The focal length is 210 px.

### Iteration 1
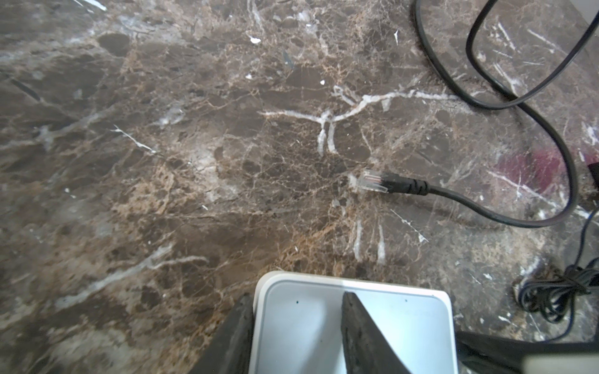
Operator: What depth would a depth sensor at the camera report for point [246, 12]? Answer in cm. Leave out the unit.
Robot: 15.8
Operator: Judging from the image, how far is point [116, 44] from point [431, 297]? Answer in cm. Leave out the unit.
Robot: 22.3
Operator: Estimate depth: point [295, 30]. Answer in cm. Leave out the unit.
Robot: 16.7

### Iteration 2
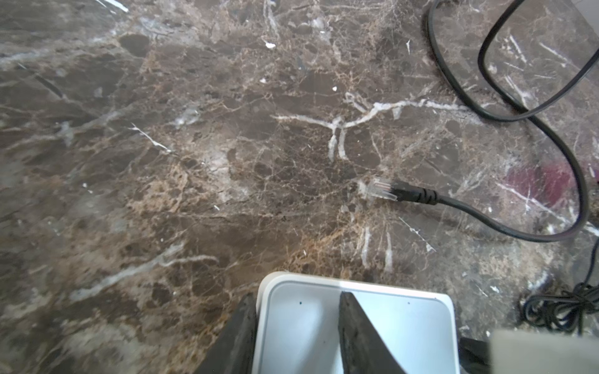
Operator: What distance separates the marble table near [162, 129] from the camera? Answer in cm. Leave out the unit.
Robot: 12.0
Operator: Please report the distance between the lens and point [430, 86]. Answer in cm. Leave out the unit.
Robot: 19.2
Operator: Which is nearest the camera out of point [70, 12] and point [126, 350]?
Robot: point [126, 350]
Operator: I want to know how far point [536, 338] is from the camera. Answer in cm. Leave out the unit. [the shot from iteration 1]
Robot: 14.8
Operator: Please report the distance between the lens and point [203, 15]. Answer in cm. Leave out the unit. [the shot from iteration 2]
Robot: 14.8

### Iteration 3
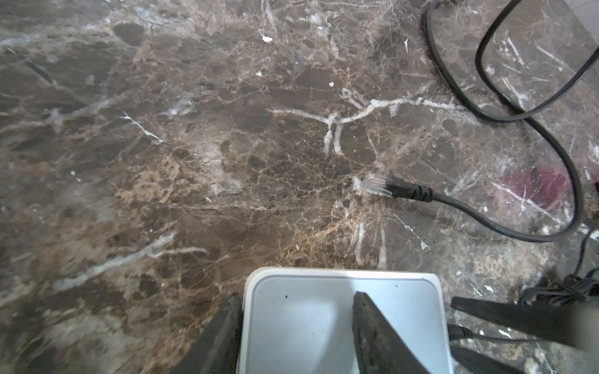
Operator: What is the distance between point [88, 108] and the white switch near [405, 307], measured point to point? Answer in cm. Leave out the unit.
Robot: 19.0
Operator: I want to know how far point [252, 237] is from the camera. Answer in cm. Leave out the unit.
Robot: 11.6
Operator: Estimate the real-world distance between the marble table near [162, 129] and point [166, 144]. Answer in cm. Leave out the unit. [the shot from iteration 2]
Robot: 0.9
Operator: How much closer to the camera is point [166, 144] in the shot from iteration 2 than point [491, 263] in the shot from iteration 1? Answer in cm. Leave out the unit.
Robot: 3.7
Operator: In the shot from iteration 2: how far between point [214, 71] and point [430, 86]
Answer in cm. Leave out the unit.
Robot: 18.5
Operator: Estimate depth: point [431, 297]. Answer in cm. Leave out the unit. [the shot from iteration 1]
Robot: 10.7
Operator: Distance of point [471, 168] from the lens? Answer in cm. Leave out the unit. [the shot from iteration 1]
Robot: 17.7
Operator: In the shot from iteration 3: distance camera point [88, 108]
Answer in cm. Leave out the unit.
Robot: 11.1
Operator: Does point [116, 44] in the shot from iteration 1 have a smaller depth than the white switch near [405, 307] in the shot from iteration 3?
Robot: No
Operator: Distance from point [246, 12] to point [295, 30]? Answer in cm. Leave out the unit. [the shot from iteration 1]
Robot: 3.9
